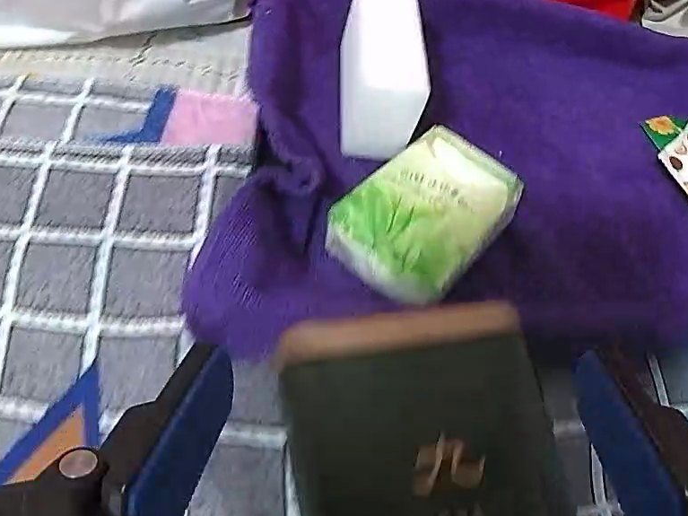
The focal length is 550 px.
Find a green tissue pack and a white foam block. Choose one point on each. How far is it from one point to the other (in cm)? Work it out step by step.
Green tissue pack: at (411, 229), depth: about 21.9 cm
White foam block: at (380, 55), depth: about 23.3 cm
Difference across the image: about 7.6 cm
Depth difference = 23.3 - 21.9 = 1.4 cm
Distance = sqrt(difference across the image^2 + depth difference^2) = sqrt(7.6^2 + 1.4^2) = 7.7 cm
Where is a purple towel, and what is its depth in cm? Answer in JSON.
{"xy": [605, 249], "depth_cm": 27.1}
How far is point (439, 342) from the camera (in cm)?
16.3
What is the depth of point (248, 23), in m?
0.309
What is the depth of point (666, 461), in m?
0.073
